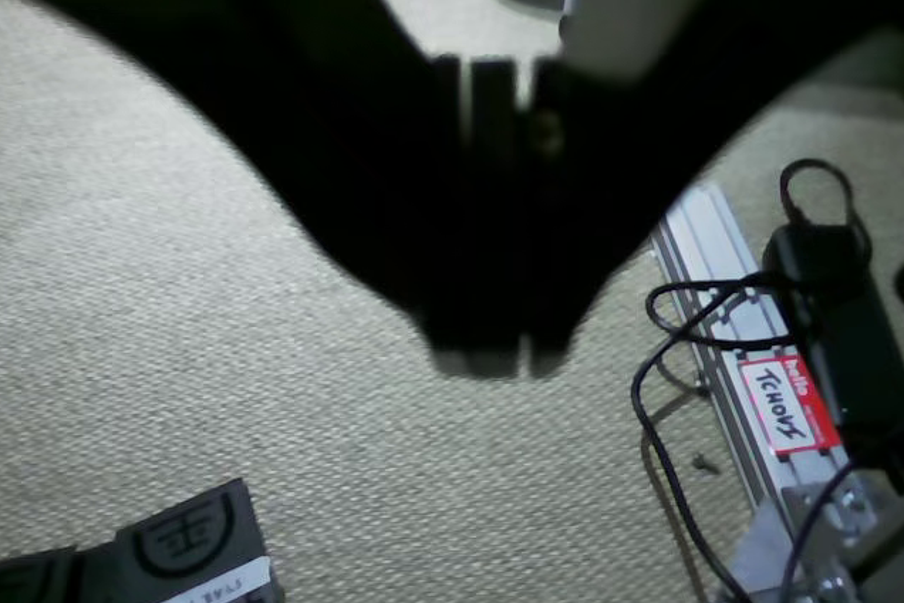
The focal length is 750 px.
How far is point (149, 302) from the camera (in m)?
0.710
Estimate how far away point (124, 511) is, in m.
0.588
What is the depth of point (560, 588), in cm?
54.6
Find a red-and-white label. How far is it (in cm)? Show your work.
Pixel: (789, 406)
Edge pixels: (769, 357), (807, 449)
Size in the image = √((807 − 769)² + (449 − 357)²) = 100 px
Physical size ≈ 7.5 cm
Distance from the camera = focal length × physical size / size in the image = 750 × 7.5 / 100 = 56.2 cm
